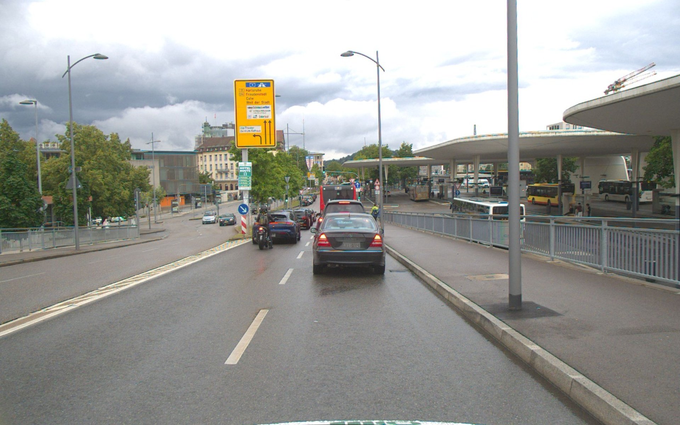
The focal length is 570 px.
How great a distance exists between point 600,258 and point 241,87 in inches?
1001

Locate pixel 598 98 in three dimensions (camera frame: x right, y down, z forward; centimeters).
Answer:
(949, -395, 2149)

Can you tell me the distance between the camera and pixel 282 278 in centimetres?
1266

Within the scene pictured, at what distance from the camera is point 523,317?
7.13 m

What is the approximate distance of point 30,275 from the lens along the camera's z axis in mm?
15549

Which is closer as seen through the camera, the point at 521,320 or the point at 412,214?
the point at 521,320

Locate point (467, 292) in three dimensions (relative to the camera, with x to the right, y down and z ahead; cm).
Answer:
(198, 129, 927)

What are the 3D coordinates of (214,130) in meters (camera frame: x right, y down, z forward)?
(-7.38, -4.20, 32.23)

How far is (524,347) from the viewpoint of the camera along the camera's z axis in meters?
5.96

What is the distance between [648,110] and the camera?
67.0 feet

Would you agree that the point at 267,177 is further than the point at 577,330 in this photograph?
Yes

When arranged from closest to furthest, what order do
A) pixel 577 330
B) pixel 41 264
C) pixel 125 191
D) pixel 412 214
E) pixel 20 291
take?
pixel 577 330 < pixel 20 291 < pixel 41 264 < pixel 412 214 < pixel 125 191

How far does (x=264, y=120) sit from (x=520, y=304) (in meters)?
26.9

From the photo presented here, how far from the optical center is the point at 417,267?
1367 centimetres

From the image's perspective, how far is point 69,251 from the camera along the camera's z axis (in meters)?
25.5

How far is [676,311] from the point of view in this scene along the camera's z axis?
6.77 metres

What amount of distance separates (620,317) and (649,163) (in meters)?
38.1

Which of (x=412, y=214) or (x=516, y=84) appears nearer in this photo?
(x=516, y=84)

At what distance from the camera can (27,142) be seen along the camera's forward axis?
63755mm

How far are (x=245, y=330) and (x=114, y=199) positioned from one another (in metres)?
57.7

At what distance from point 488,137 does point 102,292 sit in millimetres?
35535

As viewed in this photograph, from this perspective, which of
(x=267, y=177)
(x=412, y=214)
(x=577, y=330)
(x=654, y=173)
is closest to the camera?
(x=577, y=330)

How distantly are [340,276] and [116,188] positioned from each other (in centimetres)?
5299
